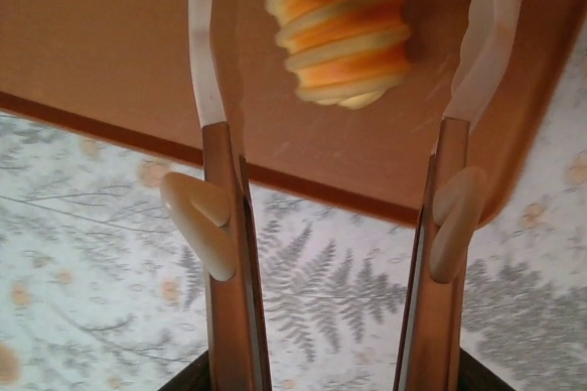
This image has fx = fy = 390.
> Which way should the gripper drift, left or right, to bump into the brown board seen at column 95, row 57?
left
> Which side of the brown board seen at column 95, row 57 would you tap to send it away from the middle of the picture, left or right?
right
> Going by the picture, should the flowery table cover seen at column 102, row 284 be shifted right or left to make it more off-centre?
left
